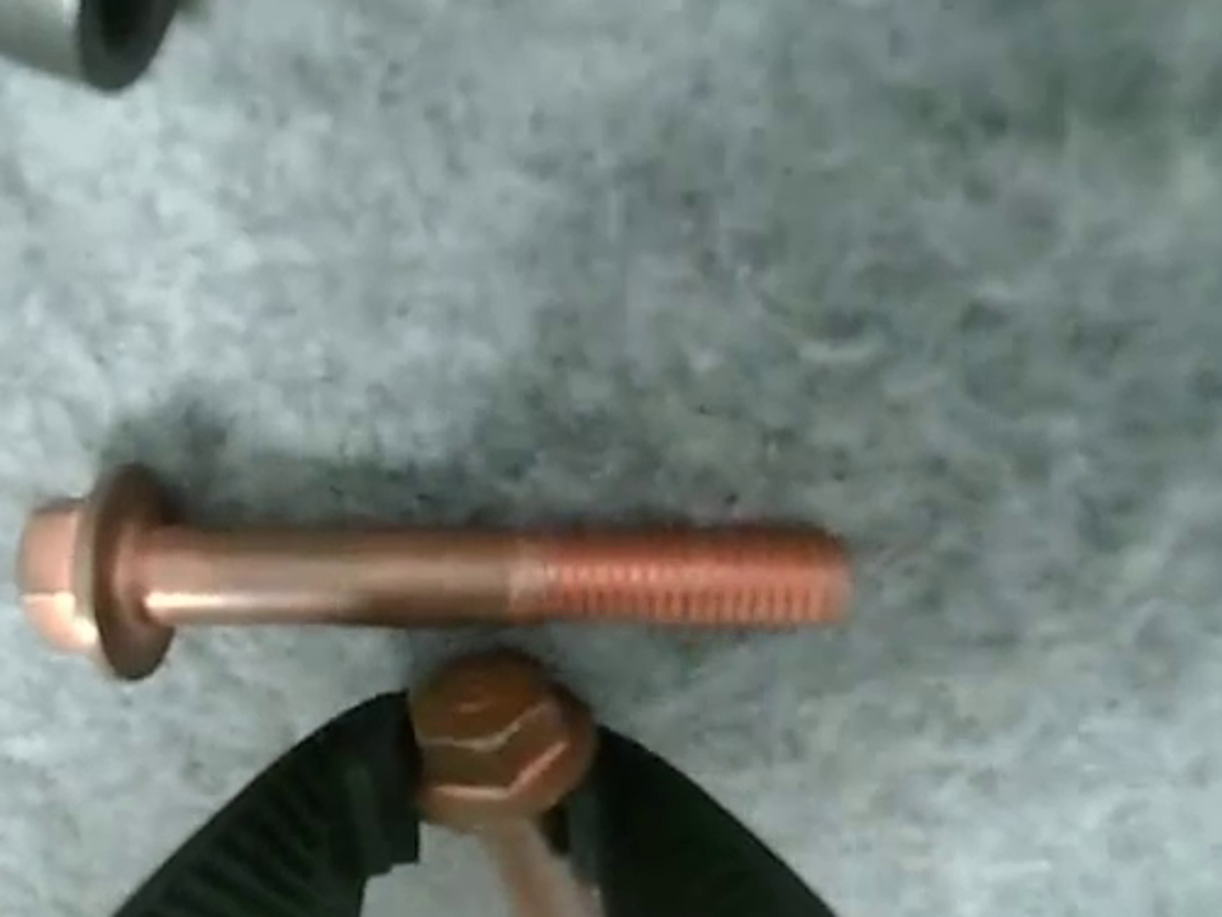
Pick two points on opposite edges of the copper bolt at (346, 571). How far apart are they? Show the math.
Physical size: about 7.5 cm
Endpoints: (20, 571), (847, 571)
Size in pixels = 847 - 20 = 827 px
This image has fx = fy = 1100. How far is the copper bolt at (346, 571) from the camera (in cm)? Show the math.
Distance = focal length * physical size / size in pixels = 1100 * 7.5 / 827 = 10.0 cm
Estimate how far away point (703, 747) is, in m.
0.122
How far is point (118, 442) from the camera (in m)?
0.109
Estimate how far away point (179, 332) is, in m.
0.101
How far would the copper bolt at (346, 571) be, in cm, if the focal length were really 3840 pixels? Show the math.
Distance = focal length * physical size / size in pixels = 3840 * 7.5 / 827 = 34.8 cm
